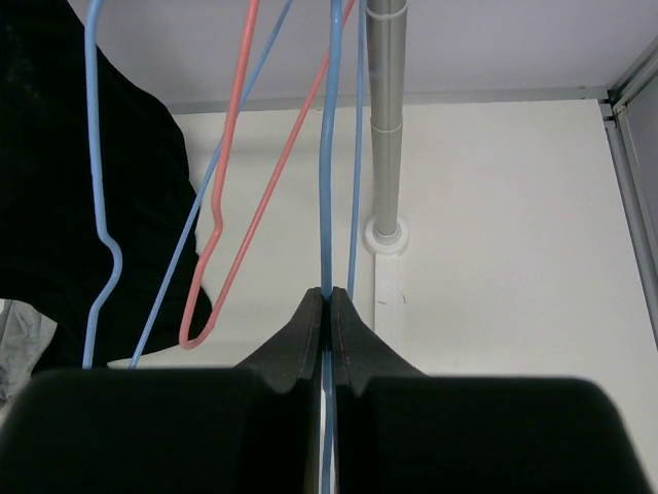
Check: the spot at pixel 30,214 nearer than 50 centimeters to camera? Yes
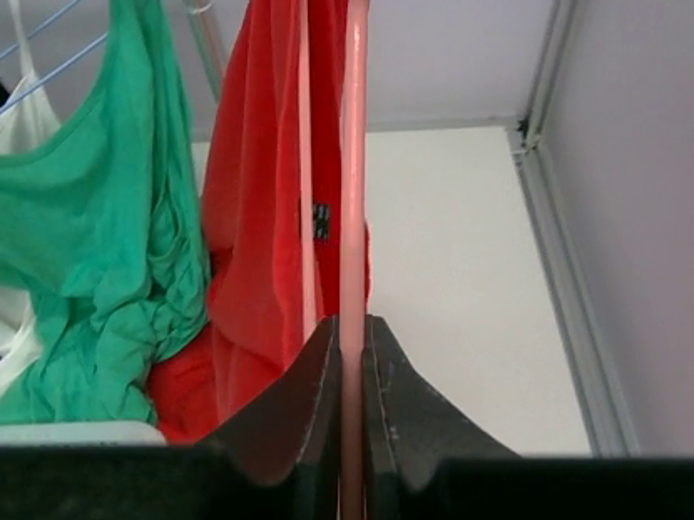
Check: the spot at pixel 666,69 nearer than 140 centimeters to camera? Yes
